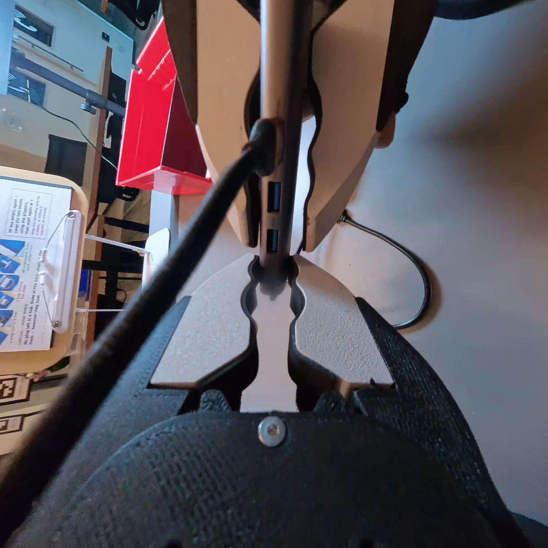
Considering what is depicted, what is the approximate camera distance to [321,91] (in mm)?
86

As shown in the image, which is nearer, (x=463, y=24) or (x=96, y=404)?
(x=96, y=404)

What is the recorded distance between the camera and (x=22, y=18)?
351.9 centimetres

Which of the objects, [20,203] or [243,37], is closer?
[243,37]

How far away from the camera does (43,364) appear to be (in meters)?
0.38

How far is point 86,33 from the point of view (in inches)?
160.54

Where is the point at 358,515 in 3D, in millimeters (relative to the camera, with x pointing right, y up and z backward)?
(14, -41, -39)

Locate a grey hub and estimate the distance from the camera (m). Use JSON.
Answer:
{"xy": [273, 213], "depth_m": 0.098}

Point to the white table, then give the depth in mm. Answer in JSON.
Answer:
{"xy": [474, 207], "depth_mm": 140}

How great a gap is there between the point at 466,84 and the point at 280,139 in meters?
0.16

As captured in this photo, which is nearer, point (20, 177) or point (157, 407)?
point (157, 407)

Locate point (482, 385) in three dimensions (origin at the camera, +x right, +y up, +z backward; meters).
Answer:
(0.118, -0.063, -0.130)

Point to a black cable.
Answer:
[427, 282]

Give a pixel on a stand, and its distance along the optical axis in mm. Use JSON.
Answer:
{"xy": [160, 249], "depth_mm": 526}

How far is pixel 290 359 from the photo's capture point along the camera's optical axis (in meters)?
0.08

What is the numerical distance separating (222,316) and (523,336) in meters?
0.15

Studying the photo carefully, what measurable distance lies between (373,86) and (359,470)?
0.377 feet

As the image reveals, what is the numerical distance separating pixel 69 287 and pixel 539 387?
56.7 centimetres

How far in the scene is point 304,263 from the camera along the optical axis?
116 millimetres

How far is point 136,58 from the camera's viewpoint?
449.4 centimetres

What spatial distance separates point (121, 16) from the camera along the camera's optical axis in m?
4.48

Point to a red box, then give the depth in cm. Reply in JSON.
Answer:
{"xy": [148, 118], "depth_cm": 45.4}
